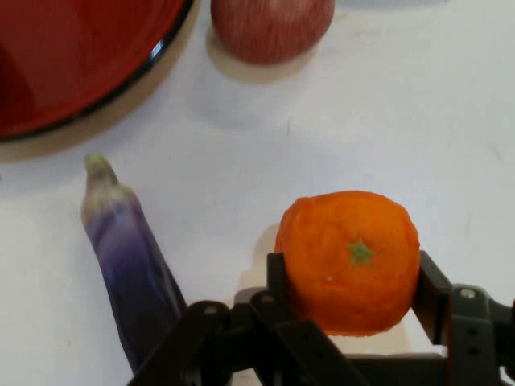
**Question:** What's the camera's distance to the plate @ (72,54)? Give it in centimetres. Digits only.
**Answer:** 29.4

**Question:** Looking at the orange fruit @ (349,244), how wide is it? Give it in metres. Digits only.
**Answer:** 0.042

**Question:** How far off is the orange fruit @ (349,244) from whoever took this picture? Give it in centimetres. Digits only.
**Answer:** 15.5

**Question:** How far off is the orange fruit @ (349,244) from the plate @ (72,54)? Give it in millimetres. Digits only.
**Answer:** 221

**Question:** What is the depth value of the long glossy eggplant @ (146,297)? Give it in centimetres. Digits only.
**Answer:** 21.6

